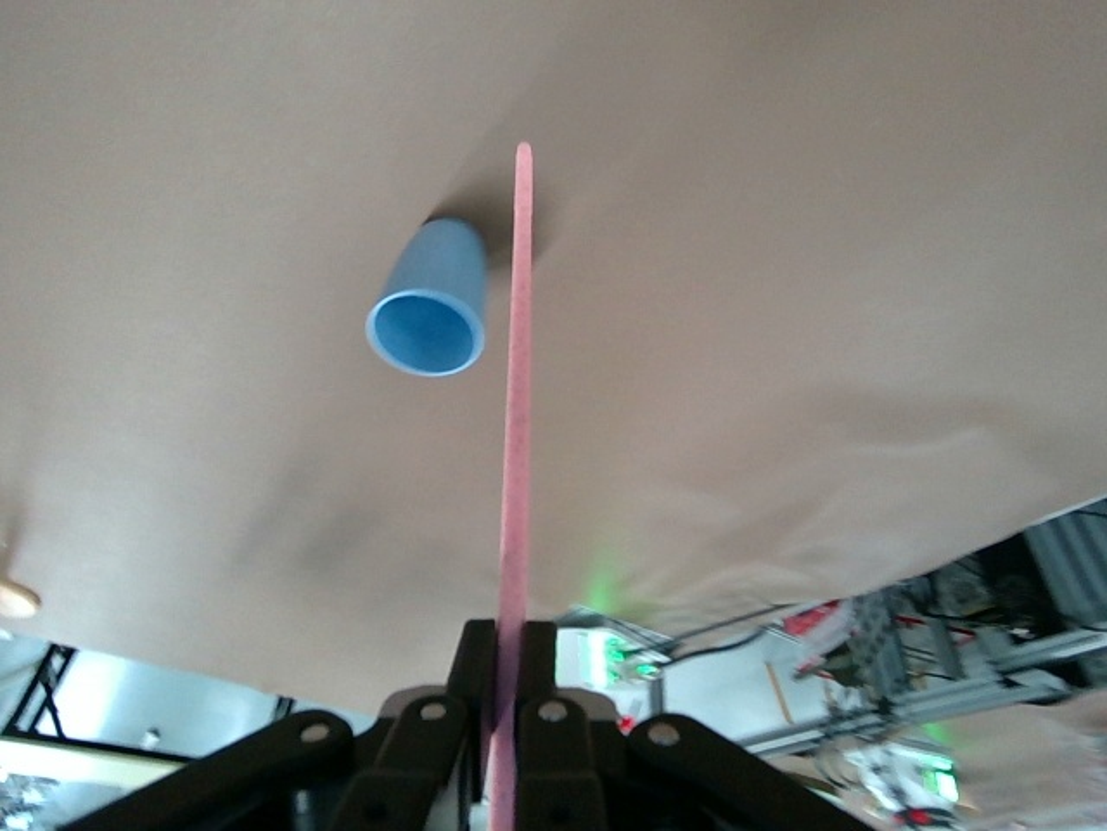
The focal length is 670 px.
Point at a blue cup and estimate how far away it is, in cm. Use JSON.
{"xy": [424, 324], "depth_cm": 51.8}
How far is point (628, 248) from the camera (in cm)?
53.0
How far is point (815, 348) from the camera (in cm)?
60.4
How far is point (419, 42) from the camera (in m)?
0.418
